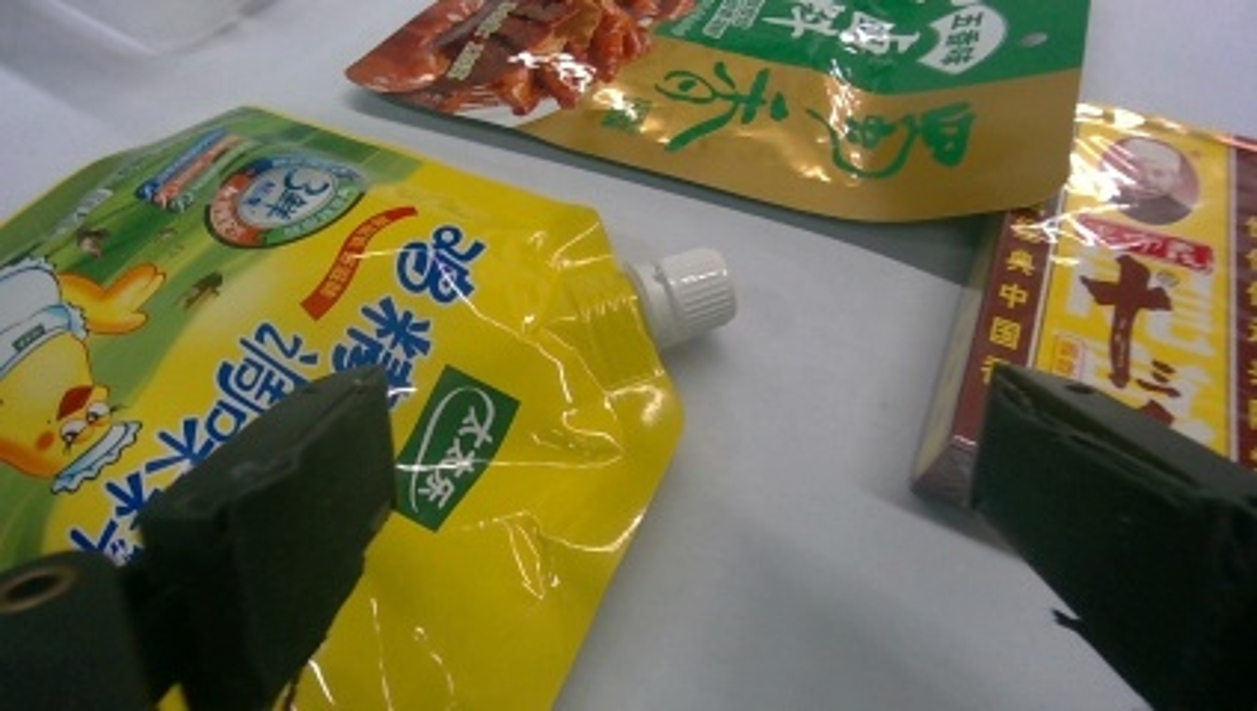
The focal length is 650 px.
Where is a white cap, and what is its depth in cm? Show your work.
Position in the image: (683, 294)
Edges: (646, 309), (730, 281)
Span in the image = √((730 − 646)² + (309 − 281)²) = 89 px
Real span ≈ 2.1 cm
Depth = focal length × real span ÷ span in the image = 650 × 2.1 ÷ 89 = 15.3 cm
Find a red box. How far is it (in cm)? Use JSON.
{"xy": [1128, 318], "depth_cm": 13.8}
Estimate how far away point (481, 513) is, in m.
0.131
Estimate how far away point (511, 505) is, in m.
0.132
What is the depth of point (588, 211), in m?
0.172
